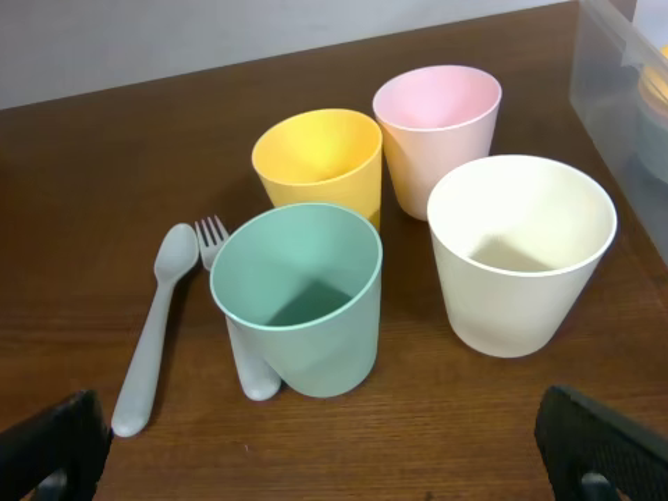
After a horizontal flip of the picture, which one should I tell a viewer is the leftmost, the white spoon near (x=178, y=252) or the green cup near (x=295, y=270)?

the green cup

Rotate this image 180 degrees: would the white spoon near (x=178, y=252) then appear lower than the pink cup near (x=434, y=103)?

no

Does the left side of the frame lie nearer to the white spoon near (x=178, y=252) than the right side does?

yes

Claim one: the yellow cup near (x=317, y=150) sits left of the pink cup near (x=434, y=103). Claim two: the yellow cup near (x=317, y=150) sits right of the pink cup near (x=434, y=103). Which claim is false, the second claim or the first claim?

the second claim

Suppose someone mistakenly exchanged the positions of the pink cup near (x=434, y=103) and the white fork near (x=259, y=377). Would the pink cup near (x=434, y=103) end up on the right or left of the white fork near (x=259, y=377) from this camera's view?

left

